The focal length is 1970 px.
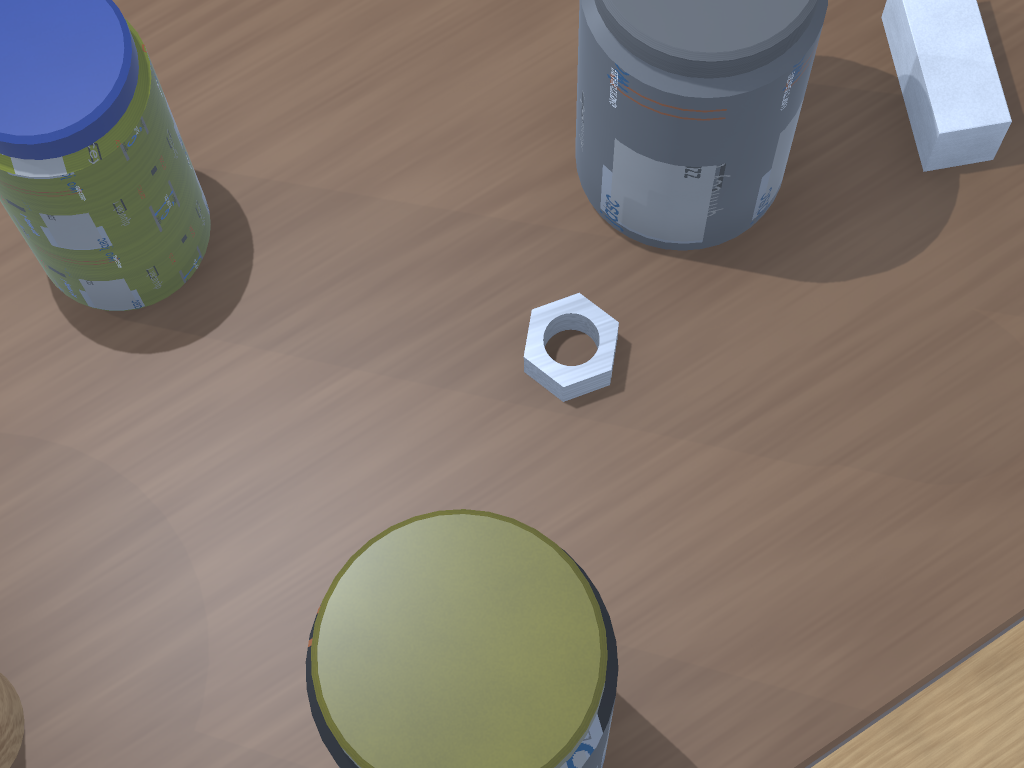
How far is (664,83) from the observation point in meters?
0.621

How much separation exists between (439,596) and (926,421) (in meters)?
0.247

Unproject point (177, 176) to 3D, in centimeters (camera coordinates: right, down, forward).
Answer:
(-11.6, -7.2, 68.2)

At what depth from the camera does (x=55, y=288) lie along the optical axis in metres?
0.743

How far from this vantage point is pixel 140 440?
723 millimetres

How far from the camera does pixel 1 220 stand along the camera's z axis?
2.470 feet

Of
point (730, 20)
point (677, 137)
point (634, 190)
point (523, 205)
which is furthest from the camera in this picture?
point (523, 205)

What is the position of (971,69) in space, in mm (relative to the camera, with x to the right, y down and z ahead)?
(170, -116, 729)

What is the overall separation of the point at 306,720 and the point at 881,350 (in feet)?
0.817

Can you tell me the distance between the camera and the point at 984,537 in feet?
2.314

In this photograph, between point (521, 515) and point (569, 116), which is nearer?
point (521, 515)

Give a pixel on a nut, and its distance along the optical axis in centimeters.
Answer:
(570,319), 72.4 centimeters

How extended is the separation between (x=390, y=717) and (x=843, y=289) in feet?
0.932

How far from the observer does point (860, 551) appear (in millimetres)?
704

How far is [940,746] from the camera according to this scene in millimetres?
1373

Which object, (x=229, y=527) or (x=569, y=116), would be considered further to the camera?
(x=569, y=116)

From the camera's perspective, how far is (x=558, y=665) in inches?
21.30

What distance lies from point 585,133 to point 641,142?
0.143 feet
